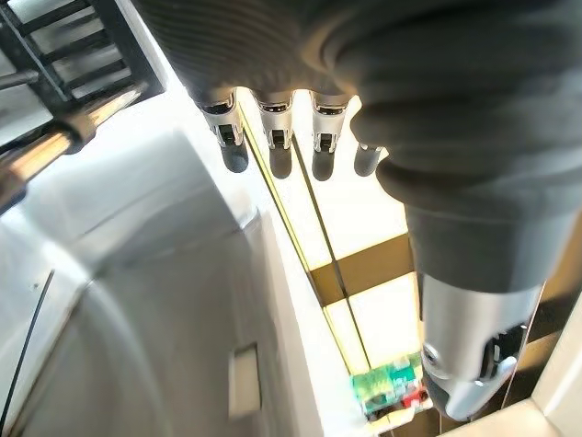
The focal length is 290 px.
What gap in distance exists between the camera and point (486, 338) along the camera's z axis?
0.207ft

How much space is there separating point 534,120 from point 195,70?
0.08m

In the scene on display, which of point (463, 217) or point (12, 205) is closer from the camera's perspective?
point (463, 217)

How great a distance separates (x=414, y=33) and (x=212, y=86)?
0.200ft

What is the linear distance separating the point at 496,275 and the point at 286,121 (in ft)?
0.39

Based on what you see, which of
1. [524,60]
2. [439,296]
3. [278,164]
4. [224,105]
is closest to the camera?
[524,60]

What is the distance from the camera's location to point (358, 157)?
0.17 metres

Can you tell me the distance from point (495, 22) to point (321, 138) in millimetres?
122

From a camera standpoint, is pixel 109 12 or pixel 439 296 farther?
pixel 109 12

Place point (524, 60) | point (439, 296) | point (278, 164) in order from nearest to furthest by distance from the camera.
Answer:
point (524, 60) → point (439, 296) → point (278, 164)

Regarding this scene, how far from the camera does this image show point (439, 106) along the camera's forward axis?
49 millimetres

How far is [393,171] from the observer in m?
0.06

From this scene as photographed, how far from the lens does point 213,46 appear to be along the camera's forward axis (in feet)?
0.24

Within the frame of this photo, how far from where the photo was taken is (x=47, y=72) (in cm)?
14.5

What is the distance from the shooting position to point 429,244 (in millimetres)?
61

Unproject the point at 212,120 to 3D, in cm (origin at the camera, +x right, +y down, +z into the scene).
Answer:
(-3.3, -4.2, 12.6)

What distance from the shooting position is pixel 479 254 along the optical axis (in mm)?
54

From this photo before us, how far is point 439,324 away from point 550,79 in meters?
0.05

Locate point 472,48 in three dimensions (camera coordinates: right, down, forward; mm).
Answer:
(27, -25, 43)

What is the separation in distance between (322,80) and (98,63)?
144mm

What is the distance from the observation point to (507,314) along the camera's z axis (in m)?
0.06

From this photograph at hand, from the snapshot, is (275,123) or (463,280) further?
(275,123)

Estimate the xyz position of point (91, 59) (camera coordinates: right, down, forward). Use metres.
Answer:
(-0.105, -0.084, 0.159)
